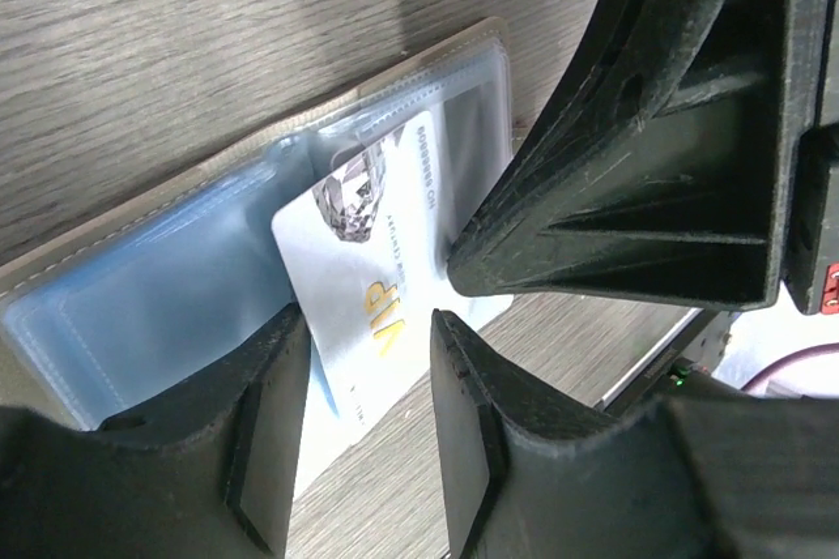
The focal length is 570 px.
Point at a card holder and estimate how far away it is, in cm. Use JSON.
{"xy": [105, 316], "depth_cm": 11.2}
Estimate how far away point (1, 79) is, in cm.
9.6
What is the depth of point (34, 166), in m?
0.10
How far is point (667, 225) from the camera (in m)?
0.13
